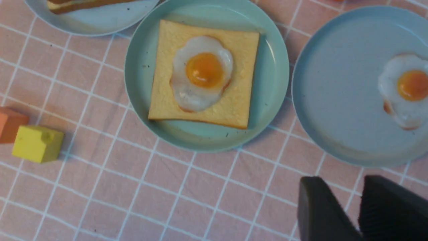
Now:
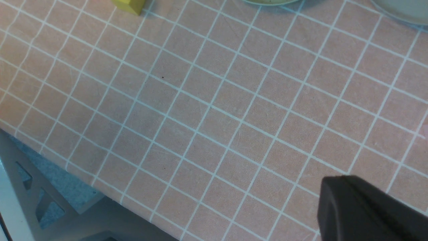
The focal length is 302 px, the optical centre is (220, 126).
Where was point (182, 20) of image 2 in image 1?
[109, 164]
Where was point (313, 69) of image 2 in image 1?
[261, 209]
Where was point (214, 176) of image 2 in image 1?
out of view
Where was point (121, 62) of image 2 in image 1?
[44, 215]
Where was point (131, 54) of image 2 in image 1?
[54, 206]
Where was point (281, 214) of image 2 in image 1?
out of view
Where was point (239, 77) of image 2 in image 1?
[184, 224]
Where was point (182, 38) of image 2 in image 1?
[112, 183]
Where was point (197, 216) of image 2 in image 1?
out of view
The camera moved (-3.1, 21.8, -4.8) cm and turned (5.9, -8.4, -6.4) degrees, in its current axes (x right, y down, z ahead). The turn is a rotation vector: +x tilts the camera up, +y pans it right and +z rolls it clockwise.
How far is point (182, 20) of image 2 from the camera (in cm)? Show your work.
Match in image 1: (109, 164)
Lens distortion: small
Without the rotation = (109, 164) rotated by (-5.9, 8.4, 6.4) degrees = (151, 184)
Shift in y = 184 − 20 = 164 px
Pixels from centre = 184 − 126 = 58 px
Depth = (focal length × move down − pixels from centre × move ahead) ÷ shift = (302 × 21.8 − 58 × (-4.8)) ÷ 164 = (6583.6 − (-278.4)) ÷ 164 = 6862 ÷ 164 = 41.8 cm
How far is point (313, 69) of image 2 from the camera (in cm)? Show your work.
Match in image 1: (261, 209)
Lens distortion: small
Without the rotation = (261, 209) rotated by (-5.9, 8.4, 6.4) degrees = (298, 254)
Shift in y = 254 − 69 = 185 px
Pixels from centre = 254 − 126 = 128 px
Depth = (focal length × move down − pixels from centre × move ahead) ÷ shift = (302 × 21.8 − 128 × (-4.8)) ÷ 185 = (6583.6 − (-614.4)) ÷ 185 = 7198 ÷ 185 = 38.9 cm
